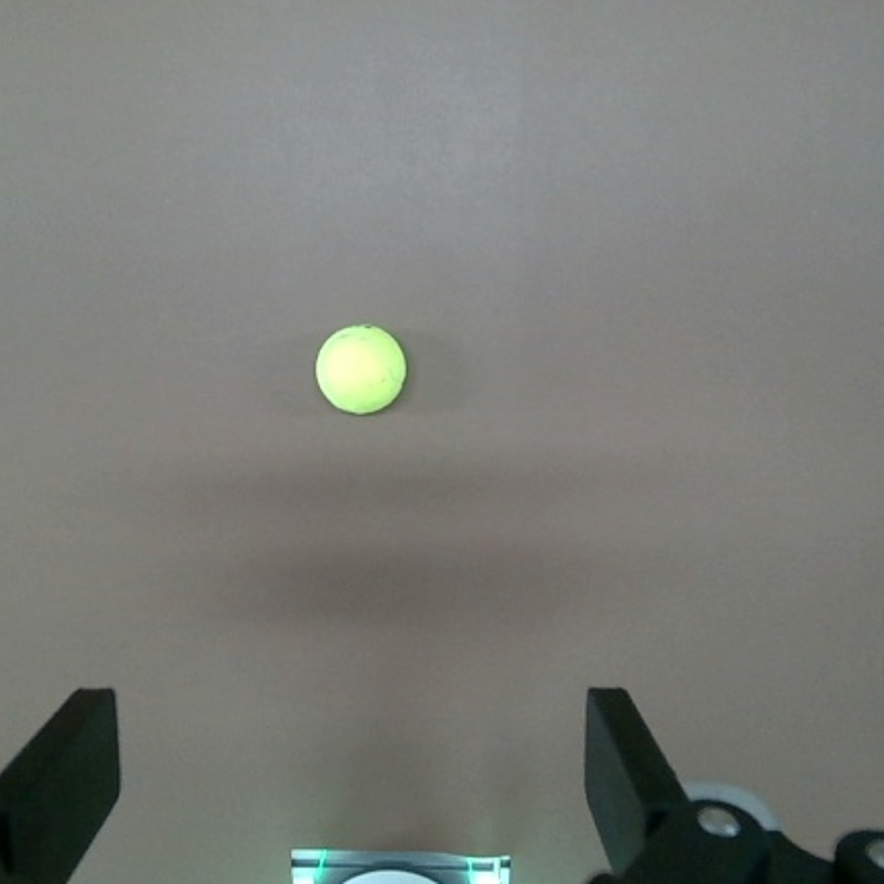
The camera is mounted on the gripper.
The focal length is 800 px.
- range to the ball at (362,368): 56.9 cm.
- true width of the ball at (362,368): 6.7 cm.
